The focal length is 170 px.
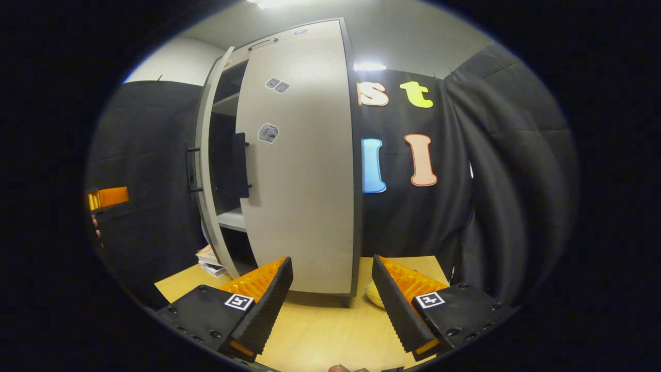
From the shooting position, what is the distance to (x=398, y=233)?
800 mm

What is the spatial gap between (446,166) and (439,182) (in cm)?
12.0

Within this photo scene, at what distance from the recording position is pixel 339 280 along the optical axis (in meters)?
0.353

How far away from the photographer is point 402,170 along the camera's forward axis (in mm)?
785

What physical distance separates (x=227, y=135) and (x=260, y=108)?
14.95 inches

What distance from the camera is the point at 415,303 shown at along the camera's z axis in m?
0.061

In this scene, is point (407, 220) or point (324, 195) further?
point (407, 220)

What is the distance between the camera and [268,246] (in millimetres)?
353

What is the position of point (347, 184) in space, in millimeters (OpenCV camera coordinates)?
(30, -11, 308)

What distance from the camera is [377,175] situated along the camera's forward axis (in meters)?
0.783

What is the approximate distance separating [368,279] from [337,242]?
1.447 ft

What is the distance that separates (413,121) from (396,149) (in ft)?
0.813

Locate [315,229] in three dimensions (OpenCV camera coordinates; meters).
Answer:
(-0.034, 0.093, 0.331)

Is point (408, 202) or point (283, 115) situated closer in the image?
point (283, 115)

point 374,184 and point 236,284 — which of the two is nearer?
point 236,284

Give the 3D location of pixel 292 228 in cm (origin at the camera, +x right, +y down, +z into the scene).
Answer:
(-8.3, 9.2, 33.5)

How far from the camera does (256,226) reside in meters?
0.344

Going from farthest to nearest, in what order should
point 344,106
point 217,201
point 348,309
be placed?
point 217,201 → point 348,309 → point 344,106

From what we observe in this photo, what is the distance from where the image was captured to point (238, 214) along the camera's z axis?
22.44 inches

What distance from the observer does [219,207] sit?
532 mm

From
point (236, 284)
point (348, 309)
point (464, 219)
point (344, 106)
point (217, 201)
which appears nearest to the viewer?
point (236, 284)

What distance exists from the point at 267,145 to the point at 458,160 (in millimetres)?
993

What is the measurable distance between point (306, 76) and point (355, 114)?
145 mm
